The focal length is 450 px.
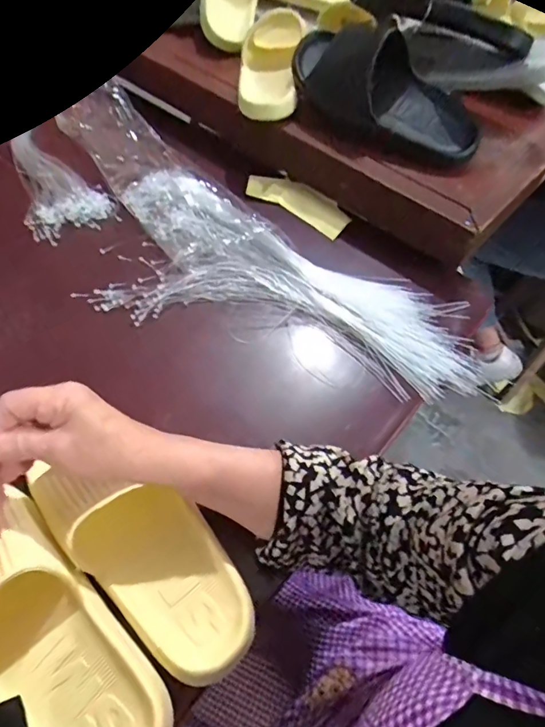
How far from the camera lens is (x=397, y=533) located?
0.328m

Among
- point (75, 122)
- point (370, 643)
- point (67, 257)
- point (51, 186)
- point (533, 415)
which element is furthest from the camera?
point (533, 415)

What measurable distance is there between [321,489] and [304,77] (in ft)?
1.857

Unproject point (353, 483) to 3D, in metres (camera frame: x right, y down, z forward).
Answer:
(0.065, 0.096, 0.362)

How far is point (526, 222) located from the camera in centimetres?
97.3

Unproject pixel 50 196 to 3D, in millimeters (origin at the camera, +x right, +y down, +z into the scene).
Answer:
(-308, -231, 629)

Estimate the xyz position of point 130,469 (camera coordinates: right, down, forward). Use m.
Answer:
(-0.105, 0.078, 0.335)

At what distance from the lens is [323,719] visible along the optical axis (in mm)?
432

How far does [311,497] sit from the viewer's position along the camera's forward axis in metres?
0.349

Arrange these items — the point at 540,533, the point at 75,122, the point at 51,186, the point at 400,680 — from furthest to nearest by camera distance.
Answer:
the point at 75,122 → the point at 51,186 → the point at 400,680 → the point at 540,533

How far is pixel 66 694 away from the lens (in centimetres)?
32.6

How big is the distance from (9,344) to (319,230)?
1.382 ft

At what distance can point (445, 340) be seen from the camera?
1.749ft

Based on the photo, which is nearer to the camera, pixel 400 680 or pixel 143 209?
pixel 400 680

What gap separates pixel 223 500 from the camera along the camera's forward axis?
0.363 m

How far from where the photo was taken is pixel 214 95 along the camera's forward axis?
0.687 meters

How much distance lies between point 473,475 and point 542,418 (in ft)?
1.037

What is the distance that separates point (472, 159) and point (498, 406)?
107.8cm

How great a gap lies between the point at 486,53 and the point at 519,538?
639mm

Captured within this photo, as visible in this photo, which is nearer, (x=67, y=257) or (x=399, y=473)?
(x=399, y=473)

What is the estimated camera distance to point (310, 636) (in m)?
0.558

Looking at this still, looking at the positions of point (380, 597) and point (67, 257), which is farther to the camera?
point (67, 257)

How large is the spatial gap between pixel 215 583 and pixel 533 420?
1366mm
